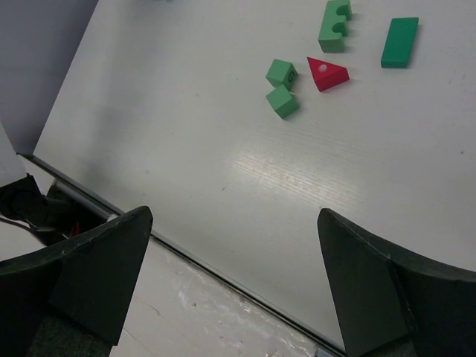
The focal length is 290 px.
Input: How much does the wrist need to advance for the fingertips to be even with the G-marked green cube at (283, 103) (m)? Leave out the unit.
Output: 0.243
Input: Estimate the left/right move needed to align the gripper with the G-marked green cube at (283, 103). (in m) Leave out the unit. Count right as positive.
Output: 0.056
